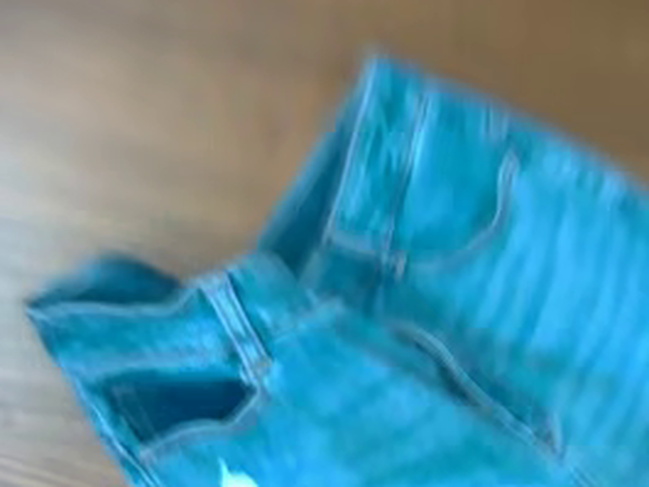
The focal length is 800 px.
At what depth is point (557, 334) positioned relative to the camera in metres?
0.479

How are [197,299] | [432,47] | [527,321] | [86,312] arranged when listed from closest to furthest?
[197,299], [86,312], [527,321], [432,47]

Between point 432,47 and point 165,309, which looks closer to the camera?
point 165,309

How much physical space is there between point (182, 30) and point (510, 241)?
0.771 feet

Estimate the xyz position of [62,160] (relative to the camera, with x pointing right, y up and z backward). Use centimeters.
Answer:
(-14.2, 4.6, -48.6)

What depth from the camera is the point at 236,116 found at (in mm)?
498

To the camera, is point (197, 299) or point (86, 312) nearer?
point (197, 299)

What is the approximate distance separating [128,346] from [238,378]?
0.060 m

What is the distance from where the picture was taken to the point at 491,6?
1.730 ft

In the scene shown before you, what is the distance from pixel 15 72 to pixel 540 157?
31.1 cm

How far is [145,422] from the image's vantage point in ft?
1.346

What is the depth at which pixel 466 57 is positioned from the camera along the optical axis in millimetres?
518

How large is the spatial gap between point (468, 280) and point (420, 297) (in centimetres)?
3.2

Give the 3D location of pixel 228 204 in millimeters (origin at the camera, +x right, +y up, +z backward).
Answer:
(-52, 23, -487)

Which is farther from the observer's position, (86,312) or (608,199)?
(608,199)

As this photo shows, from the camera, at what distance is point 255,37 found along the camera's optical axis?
1.671 ft

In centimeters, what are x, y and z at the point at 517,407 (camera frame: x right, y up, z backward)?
(11.7, -9.9, -46.7)

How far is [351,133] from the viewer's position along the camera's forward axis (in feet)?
1.640

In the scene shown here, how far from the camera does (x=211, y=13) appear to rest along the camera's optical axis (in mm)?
510

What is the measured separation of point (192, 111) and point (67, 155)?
72 millimetres

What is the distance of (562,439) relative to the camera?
18.33 inches

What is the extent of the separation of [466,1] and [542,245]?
6.80 inches

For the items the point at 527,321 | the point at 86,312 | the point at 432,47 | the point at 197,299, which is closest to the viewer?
the point at 197,299
